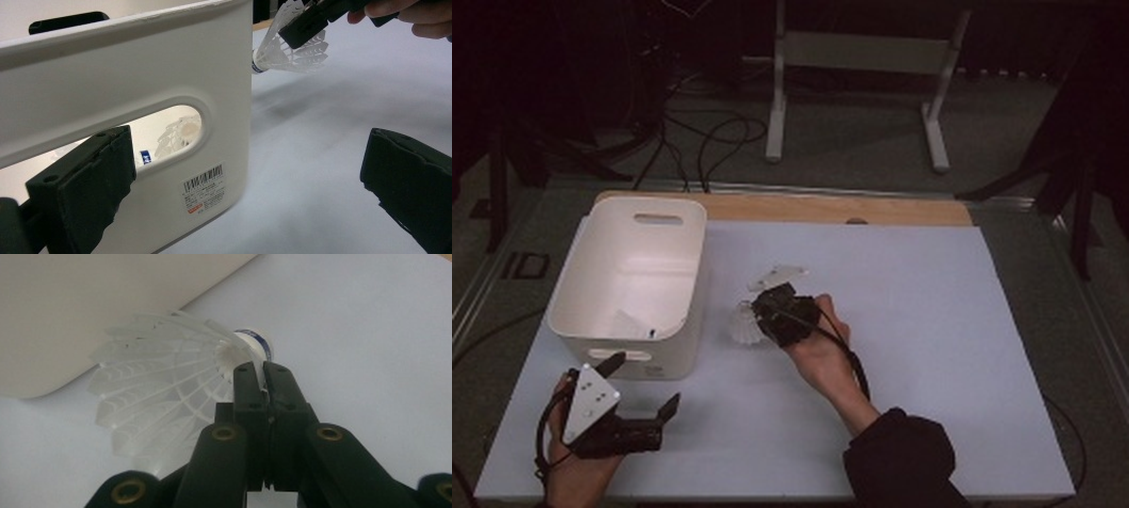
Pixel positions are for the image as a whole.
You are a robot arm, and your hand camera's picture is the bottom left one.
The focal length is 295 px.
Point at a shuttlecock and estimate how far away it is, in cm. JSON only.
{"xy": [162, 387], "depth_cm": 15.6}
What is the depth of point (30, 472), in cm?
16.8
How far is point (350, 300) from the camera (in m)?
0.242
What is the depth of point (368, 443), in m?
0.191
